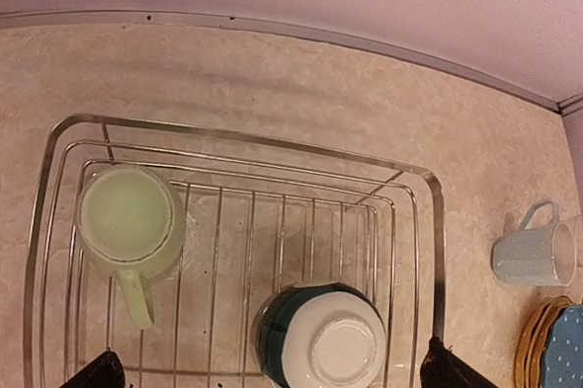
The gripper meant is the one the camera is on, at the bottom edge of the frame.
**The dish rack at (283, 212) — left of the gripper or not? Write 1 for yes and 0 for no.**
0

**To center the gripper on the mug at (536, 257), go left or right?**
I'm going with right.

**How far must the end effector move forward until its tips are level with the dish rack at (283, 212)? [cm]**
That'd be 24.4 centimetres.

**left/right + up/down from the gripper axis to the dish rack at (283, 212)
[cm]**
It's 1.5 centimetres to the right and 7.8 centimetres down in the gripper's frame.

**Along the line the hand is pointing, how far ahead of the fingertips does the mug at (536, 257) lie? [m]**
I'd say 0.209 metres.

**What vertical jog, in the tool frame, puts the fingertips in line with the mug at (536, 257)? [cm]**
The up/down offset of the mug at (536, 257) from the tool axis, in the end effector's frame, is 12.6 centimetres down.

